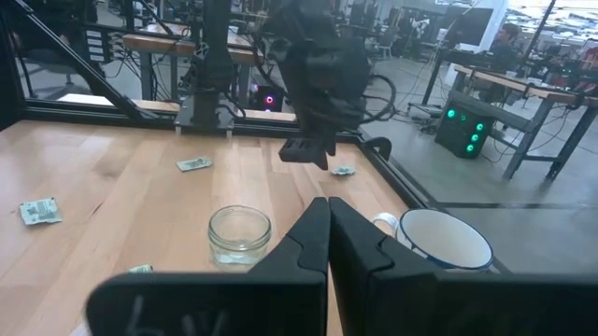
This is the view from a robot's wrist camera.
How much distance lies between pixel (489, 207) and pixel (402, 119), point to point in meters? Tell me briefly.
The straight-line distance between pixel (489, 207) and pixel (402, 119) is 2.10 metres.
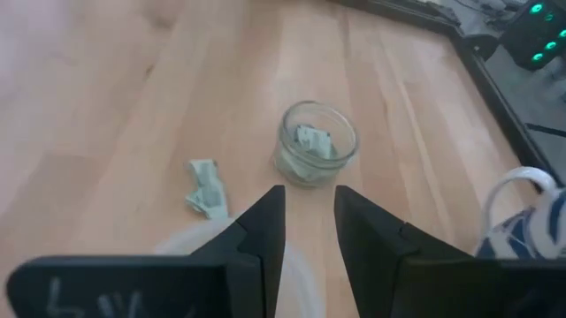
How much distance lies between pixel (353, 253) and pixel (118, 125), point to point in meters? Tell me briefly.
The straight-line distance between pixel (353, 253) and pixel (118, 125) is 0.25 metres.
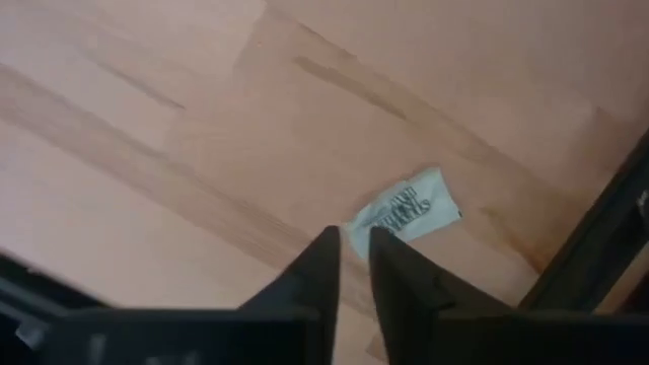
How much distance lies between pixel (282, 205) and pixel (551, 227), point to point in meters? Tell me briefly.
The straight-line distance between pixel (282, 205) and pixel (551, 227) is 0.16 metres.
